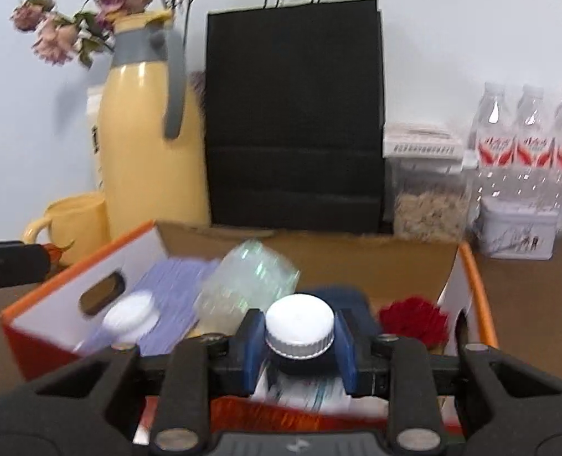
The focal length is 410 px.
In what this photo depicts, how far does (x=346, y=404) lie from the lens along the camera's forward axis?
0.195m

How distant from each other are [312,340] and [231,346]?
4.0cm

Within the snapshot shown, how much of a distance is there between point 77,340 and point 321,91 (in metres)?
0.405

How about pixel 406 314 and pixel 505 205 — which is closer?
pixel 406 314

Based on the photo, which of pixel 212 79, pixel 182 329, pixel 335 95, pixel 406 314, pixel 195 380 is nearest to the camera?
pixel 195 380

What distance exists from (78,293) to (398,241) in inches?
11.43

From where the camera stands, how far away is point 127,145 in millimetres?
451

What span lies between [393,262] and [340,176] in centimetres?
19.0

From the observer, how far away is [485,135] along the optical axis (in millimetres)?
523

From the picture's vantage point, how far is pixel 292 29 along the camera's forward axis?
1.640 ft

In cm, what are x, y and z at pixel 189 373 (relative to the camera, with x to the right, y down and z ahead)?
(-1.9, 3.0, 7.9)

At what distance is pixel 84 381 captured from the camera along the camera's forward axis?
79 mm

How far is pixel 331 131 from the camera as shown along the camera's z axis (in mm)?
521

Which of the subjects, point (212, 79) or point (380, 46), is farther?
point (212, 79)

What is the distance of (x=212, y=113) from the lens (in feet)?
1.874

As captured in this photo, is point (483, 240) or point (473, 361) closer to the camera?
point (473, 361)

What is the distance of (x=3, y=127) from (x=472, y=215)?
1.066 m

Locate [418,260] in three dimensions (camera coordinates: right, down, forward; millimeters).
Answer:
(127, 31, 367)

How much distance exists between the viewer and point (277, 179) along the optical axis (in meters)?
0.566

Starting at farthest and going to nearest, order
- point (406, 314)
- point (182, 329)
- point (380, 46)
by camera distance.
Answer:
1. point (380, 46)
2. point (406, 314)
3. point (182, 329)

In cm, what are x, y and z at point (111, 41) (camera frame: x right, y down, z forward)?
(-28.4, -30.7, 58.9)

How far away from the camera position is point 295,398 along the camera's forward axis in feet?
0.680

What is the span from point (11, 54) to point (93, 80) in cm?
31.1
